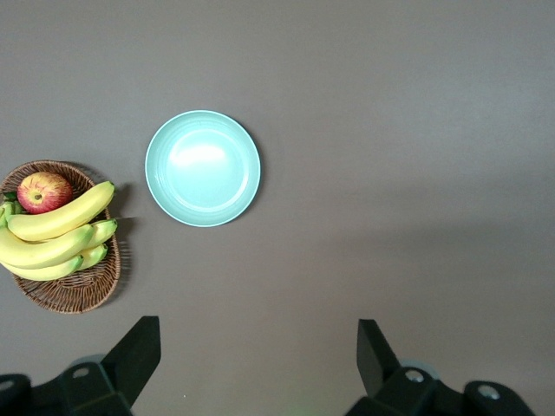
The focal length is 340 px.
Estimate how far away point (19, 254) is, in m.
0.518
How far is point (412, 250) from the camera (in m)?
0.614
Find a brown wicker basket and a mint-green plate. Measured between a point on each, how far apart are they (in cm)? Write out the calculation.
Brown wicker basket: pixel (78, 295), depth ≈ 62.1 cm
Mint-green plate: pixel (201, 168), depth ≈ 59.0 cm
Gap across the image ≈ 33.2 cm
Depth gap = 62.1 - 59.0 = 3.1 cm
Straight-line distance = sqrt(gap across the image^2 + depth gap^2) = sqrt(33.2^2 + 3.1^2) = 33.3 cm
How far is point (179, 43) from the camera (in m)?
0.565
